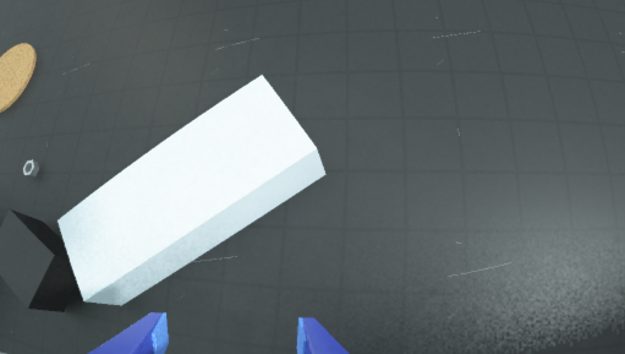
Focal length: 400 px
the nut at (31, 169) farther than the block at (188, 195) by ... 6.6 cm
more distant of the spot at pixel (186, 132) / the coaster at (7, 79) ... the coaster at (7, 79)
the spot at pixel (461, 235) z distance from camera ... 21.1 cm
the spot at pixel (366, 290) z-depth ... 20.9 cm
the spot at pixel (527, 77) vs the spot at pixel (86, 70) nearer ... the spot at pixel (527, 77)
measured distance the coaster at (7, 79) to the nut at (31, 169) ... 13.7 cm
the spot at pixel (373, 315) camera depth ... 20.4 cm
